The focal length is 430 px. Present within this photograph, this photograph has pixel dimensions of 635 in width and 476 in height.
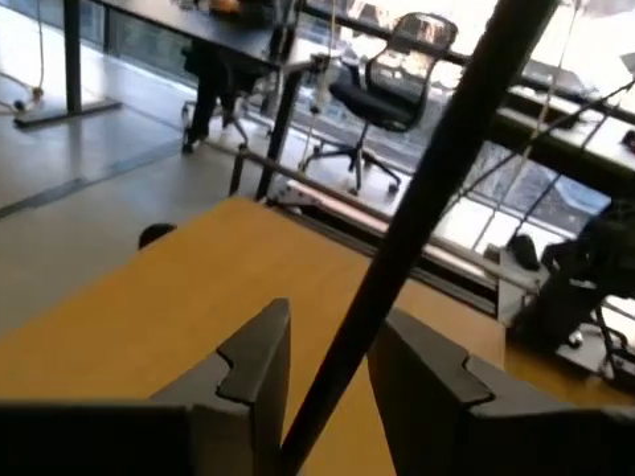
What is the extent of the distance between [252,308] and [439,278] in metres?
0.398

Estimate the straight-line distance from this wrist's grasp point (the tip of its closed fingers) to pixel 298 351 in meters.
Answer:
0.096

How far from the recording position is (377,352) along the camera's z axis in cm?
9.3

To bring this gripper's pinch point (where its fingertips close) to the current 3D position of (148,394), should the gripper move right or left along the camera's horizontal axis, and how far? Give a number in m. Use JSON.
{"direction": "left", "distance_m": 0.066}

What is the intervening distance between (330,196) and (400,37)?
2.584 metres

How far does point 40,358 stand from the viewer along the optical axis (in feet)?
0.507

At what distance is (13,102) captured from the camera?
2.379 meters

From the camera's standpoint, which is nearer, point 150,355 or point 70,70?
point 150,355

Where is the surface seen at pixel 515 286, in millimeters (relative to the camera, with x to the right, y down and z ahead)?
(252, 62, 566)

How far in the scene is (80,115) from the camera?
2.561 meters

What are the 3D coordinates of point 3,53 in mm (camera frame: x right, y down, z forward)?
(-2232, -1313, 2870)

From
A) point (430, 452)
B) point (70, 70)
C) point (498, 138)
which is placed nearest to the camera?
point (430, 452)

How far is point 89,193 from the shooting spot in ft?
6.386

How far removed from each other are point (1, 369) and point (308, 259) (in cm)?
16.3

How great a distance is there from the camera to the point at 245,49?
65.98 inches

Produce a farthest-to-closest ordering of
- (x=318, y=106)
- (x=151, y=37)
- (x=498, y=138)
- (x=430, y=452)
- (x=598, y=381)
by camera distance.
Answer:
1. (x=151, y=37)
2. (x=318, y=106)
3. (x=498, y=138)
4. (x=598, y=381)
5. (x=430, y=452)

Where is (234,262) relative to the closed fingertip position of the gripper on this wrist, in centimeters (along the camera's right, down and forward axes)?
(-4.9, -0.6, 12.9)

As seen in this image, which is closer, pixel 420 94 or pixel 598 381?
pixel 598 381

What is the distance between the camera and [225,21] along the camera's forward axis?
2005mm

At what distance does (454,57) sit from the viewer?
2808mm

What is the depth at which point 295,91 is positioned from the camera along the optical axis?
2.017 metres

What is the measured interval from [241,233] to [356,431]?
0.452 ft

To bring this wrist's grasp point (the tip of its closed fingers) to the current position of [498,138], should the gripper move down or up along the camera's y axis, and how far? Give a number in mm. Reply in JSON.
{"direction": "up", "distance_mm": 225}

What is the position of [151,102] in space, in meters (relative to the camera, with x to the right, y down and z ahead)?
(-1.221, -0.996, 3.063)

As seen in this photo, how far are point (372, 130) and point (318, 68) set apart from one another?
1.048m

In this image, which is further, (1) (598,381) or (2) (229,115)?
(2) (229,115)

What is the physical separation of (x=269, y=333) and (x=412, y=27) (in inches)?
124.48
